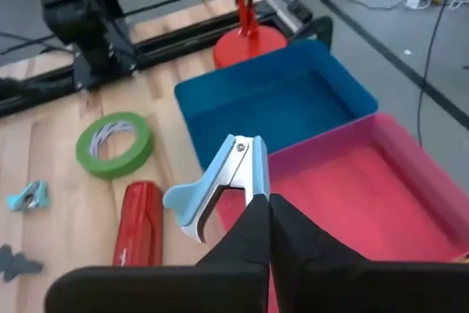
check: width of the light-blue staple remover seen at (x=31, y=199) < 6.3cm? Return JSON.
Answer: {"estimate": true}
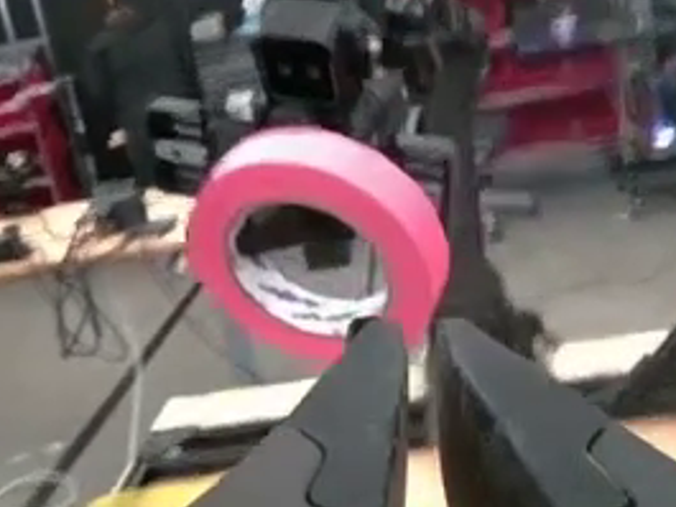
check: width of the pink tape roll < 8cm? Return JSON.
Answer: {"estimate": false}
